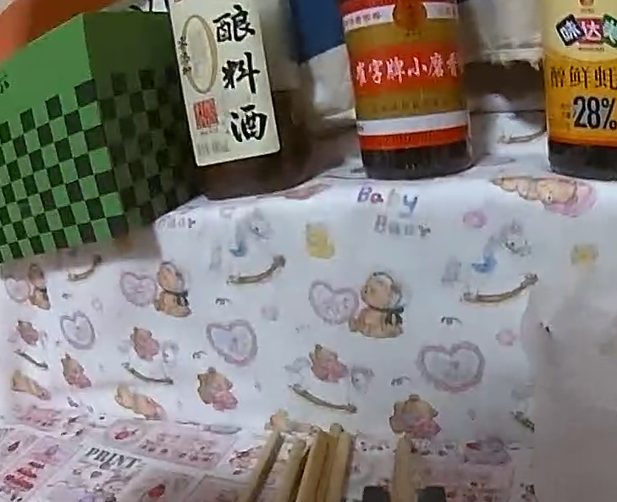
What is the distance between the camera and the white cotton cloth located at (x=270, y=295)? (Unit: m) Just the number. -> 0.288
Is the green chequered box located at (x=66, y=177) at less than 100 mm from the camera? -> No.
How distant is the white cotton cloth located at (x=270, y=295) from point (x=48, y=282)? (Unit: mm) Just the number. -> 181
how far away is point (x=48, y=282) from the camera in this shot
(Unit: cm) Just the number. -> 34.8
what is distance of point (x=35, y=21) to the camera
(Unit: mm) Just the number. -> 353
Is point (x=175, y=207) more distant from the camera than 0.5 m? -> No.
